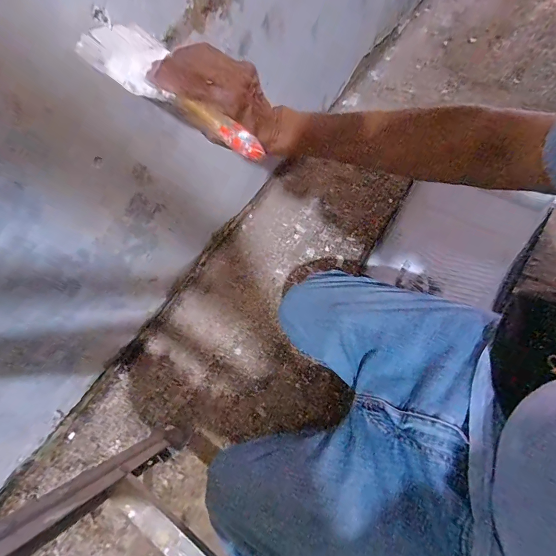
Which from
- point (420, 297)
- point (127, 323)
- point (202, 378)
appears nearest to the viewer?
point (420, 297)

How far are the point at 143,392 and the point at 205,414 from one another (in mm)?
140

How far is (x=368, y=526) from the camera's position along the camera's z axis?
1.208ft

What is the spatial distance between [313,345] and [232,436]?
274 millimetres

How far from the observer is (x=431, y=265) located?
74.5cm

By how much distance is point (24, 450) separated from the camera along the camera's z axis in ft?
1.85

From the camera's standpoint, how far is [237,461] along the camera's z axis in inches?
17.27

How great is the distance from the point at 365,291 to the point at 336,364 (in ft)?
0.39

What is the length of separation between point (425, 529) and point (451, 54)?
1.21 meters

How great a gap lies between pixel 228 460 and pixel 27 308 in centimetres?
32.4

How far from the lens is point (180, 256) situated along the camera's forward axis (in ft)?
2.10

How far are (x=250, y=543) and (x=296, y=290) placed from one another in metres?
0.35

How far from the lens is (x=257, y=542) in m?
0.41

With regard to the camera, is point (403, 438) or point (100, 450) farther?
point (100, 450)

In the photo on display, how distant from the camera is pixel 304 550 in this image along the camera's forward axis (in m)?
0.39

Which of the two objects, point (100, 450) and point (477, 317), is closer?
point (477, 317)

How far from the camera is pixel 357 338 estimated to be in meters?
0.47

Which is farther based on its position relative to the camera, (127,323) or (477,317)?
(127,323)

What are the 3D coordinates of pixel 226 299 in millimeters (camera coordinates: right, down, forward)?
(-116, 49, 751)

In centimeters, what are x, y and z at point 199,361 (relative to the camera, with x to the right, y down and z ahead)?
(-16.6, 17.6, 70.9)

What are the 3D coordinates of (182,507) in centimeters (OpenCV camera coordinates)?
(-17.3, 41.5, 60.6)

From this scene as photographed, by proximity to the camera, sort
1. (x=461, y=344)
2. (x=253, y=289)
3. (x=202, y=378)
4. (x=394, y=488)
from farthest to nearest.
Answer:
1. (x=253, y=289)
2. (x=202, y=378)
3. (x=461, y=344)
4. (x=394, y=488)

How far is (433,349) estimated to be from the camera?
419 mm
